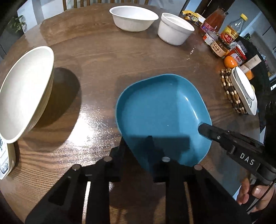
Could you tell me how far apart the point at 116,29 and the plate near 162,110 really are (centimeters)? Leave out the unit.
21.9
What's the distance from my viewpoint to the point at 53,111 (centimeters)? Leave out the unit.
11.5
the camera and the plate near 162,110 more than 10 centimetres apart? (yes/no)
yes
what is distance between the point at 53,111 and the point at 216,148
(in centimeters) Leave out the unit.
28.0
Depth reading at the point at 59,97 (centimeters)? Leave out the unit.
12.3
